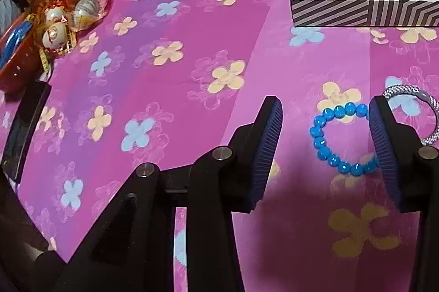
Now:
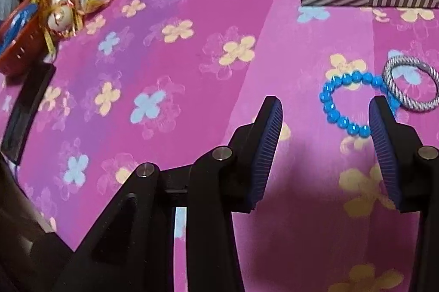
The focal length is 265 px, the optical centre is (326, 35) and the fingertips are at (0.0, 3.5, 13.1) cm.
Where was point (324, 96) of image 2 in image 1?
[315, 131]
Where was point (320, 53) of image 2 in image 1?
[312, 82]
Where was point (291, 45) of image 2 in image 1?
[282, 72]
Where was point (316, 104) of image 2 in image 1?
[306, 138]
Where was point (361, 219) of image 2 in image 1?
[351, 259]
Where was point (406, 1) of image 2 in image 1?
[407, 21]
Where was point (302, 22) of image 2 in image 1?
[294, 45]
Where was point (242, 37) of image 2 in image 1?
[232, 61]
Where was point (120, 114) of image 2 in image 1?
[112, 141]
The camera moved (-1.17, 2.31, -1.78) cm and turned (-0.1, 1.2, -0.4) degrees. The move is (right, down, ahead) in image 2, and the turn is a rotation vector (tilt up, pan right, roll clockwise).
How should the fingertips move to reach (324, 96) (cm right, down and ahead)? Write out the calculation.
In image 1: (315, 131)
Lens distortion: too large to triangulate
Depth ≈ 21.0 cm
Right of the camera = (x - centre x) · depth / focal length = (324 - 326) · 21.0 / 265 = -0.2 cm
Down from the camera = (y - centre y) · depth / focal length = (96 - 35) · 21.0 / 265 = 4.8 cm
From the fingertips = (right, down, depth) - fingertips = (-0.2, 4.8, 21.0) - (0.0, 3.5, 13.1) = (-0.2, 1.3, 7.9) cm
Is that point where the fingertips would close? no
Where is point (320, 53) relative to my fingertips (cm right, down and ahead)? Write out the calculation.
In image 1: (312, 82)
Lens distortion: small
Corrected for the turn = (312, 82) rotated by (0.1, -1.2, 0.4) degrees = (306, 81)
Disparity in y = 81 - 53 = 28 px
Pixels from centre = 81 - 35 = 46 px
Depth = (focal length · move down - pixels from centre · move ahead) / disparity = (265 · 2.31 - 46 · (-1.78)) / 28 = (612.15 - (-81.88)) / 28 = 694.03 / 28 = 24.8 cm
Right of the camera = (x - centre x) · depth / focal length = (320 - 326) · 24.8 / 265 = -0.6 cm
Down from the camera = (y - centre y) · depth / focal length = (53 - 35) · 24.8 / 265 = 1.7 cm
From the fingertips = (right, down, depth) - fingertips = (-0.6, 1.7, 24.8) - (0.0, 3.5, 13.1) = (-0.6, -1.8, 11.7) cm
Is that point where the fingertips would close? no
